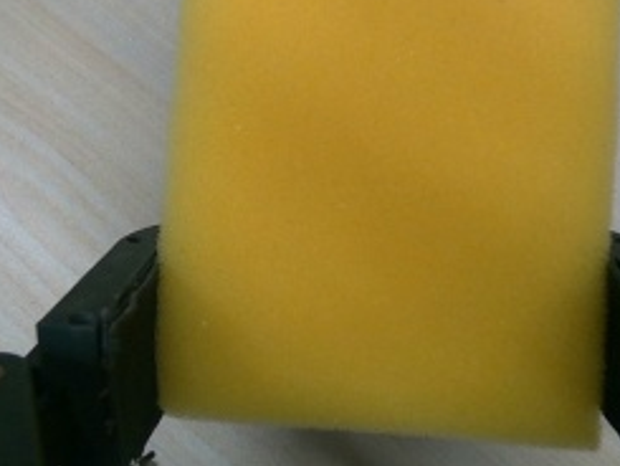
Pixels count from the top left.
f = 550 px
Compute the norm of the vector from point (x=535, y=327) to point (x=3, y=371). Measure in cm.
Just about 7.1 cm.

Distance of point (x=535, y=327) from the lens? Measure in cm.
Roughly 8.0 cm.

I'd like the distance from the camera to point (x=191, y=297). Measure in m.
Depth: 0.084 m.

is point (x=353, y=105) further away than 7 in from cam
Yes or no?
No.

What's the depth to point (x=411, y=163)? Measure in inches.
It's 3.2 in away.

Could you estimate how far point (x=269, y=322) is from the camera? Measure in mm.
Depth: 83 mm.

